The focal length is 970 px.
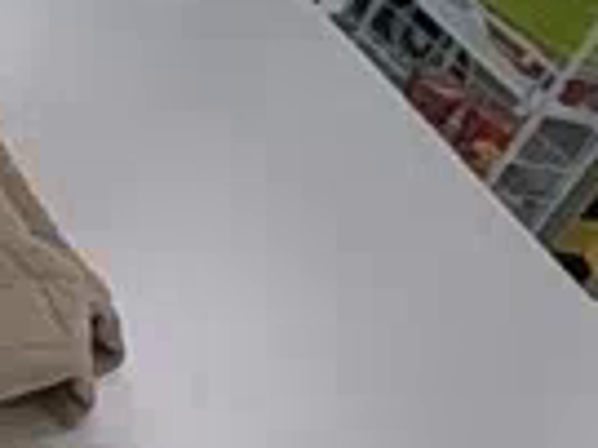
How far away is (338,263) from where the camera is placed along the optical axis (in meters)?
0.47

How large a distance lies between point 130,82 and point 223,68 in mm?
91

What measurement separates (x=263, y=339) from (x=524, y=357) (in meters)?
0.16

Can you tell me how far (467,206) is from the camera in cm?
60.7

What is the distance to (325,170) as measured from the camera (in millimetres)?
550

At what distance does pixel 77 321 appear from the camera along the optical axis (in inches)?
10.78

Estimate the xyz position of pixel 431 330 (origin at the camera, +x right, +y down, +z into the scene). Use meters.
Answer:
(0.063, 0.052, 0.461)

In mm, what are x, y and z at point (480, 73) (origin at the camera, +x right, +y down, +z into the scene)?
(413, -339, 2300)

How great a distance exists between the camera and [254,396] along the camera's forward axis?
1.180 ft

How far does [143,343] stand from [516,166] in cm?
179.5

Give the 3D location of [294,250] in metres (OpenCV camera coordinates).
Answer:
(-0.003, 0.014, 0.463)

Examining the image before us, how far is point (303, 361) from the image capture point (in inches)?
15.45

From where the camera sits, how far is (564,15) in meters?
1.76

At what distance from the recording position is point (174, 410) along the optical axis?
33.2cm

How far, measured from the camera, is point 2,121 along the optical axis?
1.413 ft
